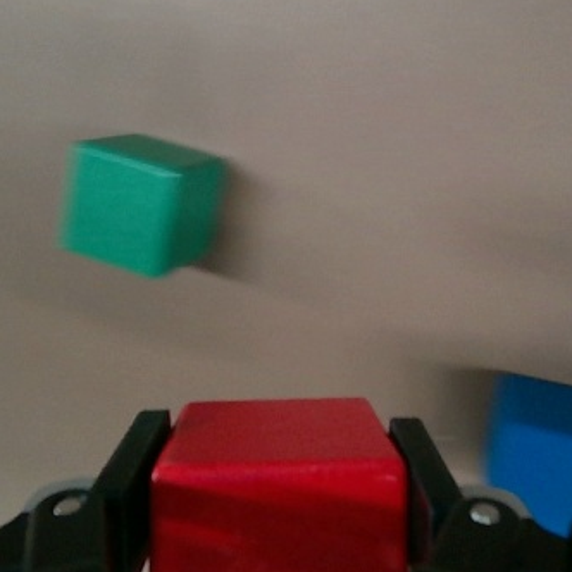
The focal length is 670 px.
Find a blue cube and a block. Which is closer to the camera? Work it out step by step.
Blue cube: at (562, 450), depth ≈ 25.1 cm
Block: at (279, 497), depth ≈ 13.2 cm
Comparison: 13.2 < 25.1
Answer: block
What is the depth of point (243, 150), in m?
0.313
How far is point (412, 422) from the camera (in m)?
0.150
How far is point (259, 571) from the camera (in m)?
0.132
